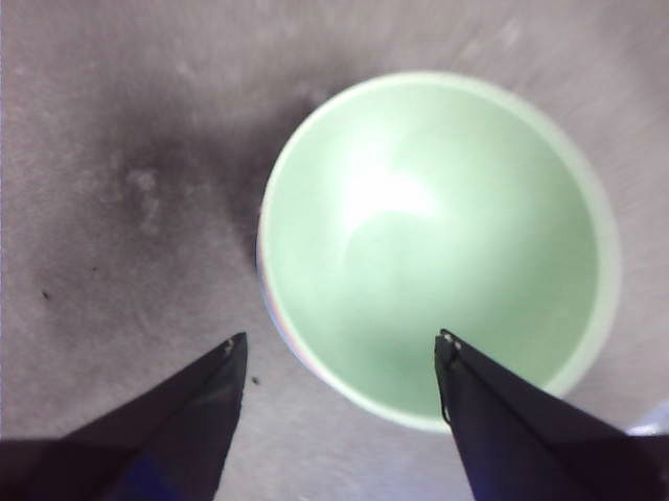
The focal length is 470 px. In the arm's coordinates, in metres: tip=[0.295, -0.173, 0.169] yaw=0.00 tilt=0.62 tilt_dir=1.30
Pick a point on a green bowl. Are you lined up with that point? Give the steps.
Green bowl: pixel (429, 204)
Spot straight below the gripper: (312, 353)
Error right in the image: about 0.079 m
Error up in the image: about 0.092 m
Image right, in the arm's axes = (cos(yaw), sin(yaw)) = (cos(0.00), sin(0.00)) = (1.000, 0.000)
Image up, in the arm's axes = (-sin(yaw), cos(yaw)) = (0.000, 1.000)
Move = error right * image right + error up * image up = 0.079 * (1.000, 0.000) + 0.092 * (0.000, 1.000) = (0.079, 0.092) m
New position = tip + move = (0.295, -0.173) + (0.079, 0.092) = (0.374, -0.081) m
Length of the move = sqrt(0.079^2 + 0.092^2) = 0.121 m
Lined up (within 0.02 m)? 0.121 >= 0.02, so no
